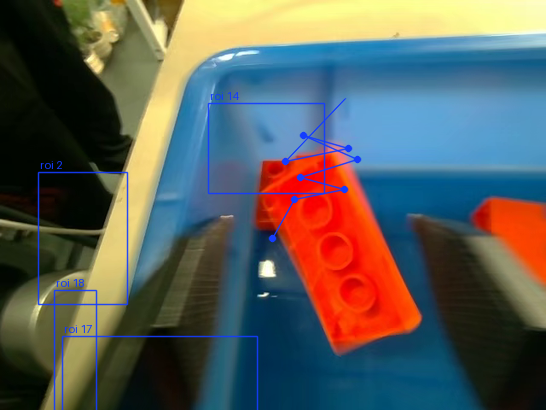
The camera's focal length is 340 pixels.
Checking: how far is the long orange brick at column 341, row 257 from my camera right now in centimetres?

11.4

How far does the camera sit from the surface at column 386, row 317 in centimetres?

10.5

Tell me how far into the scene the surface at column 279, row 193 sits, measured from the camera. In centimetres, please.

12.7

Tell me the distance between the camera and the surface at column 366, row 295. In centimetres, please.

10.8

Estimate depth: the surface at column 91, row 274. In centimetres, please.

15.2

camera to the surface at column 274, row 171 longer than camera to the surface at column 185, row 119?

Yes.

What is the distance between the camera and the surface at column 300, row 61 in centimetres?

11.0

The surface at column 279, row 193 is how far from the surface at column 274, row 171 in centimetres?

2.3

